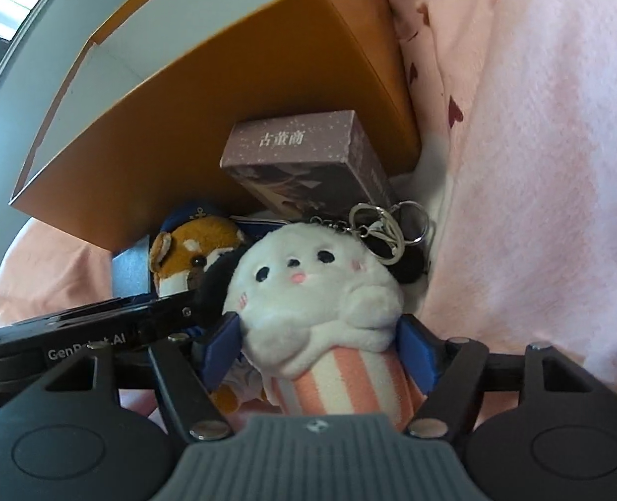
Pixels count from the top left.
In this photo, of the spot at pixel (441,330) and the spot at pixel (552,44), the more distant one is the spot at pixel (441,330).
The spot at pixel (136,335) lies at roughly 16.6 cm from the camera.
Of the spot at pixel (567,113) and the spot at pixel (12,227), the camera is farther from the spot at pixel (12,227).
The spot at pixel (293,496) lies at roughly 4.3 cm from the camera.
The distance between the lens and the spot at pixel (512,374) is 7.7 cm.
